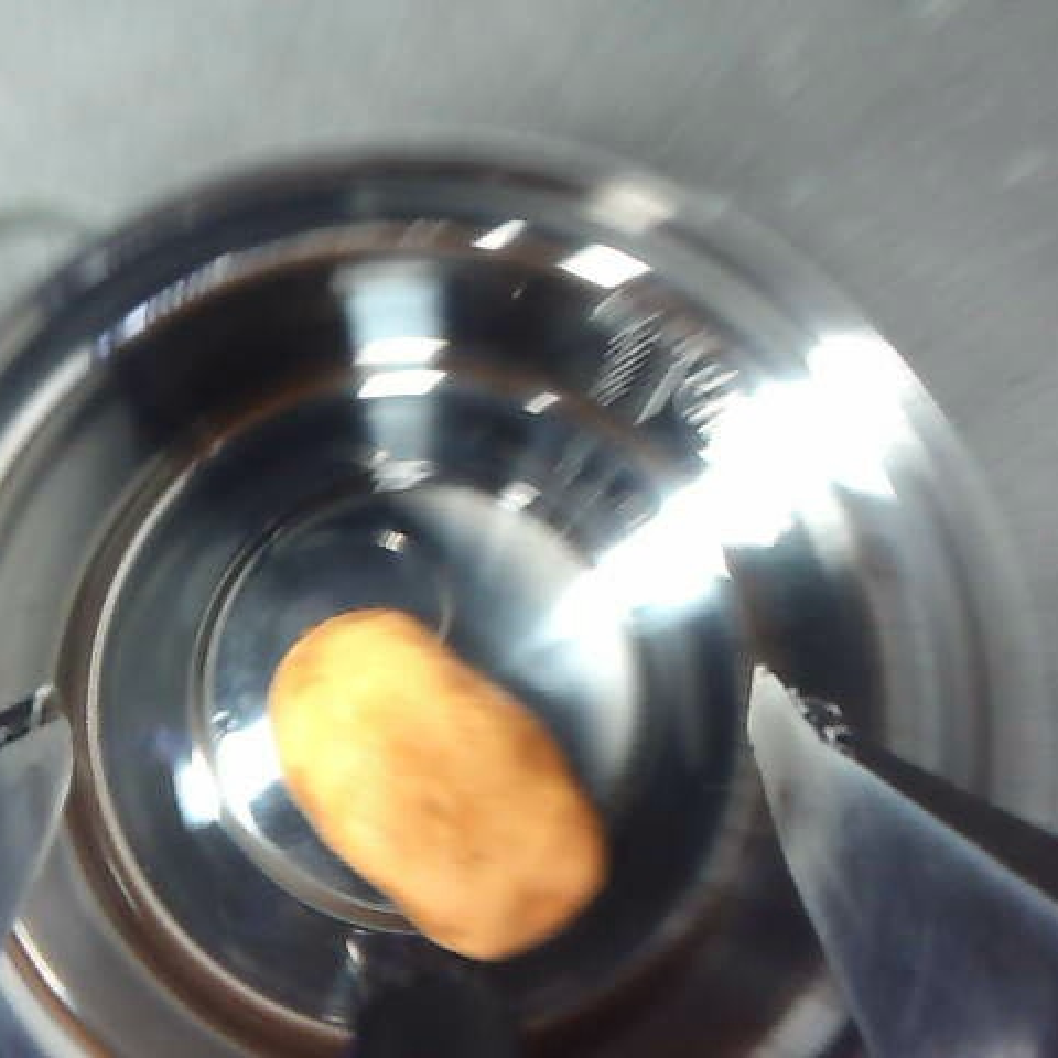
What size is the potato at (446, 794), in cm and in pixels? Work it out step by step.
Real size: about 9.1 cm
Opposite edges: (289, 651), (575, 913)
Size in pixels = sqrt((575 - 289)^2 + (913 - 651)^2) = 388 px
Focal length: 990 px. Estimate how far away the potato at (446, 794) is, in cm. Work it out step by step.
Distance from the camera = focal length * real size / size in pixels = 990 * 9.1 / 388 = 23.2 cm
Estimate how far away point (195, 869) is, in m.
0.27
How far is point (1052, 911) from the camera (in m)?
0.08
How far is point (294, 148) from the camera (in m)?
0.38
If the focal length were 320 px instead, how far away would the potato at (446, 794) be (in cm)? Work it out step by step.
Distance from the camera = focal length * real size / size in pixels = 320 * 9.1 / 388 = 7.5 cm
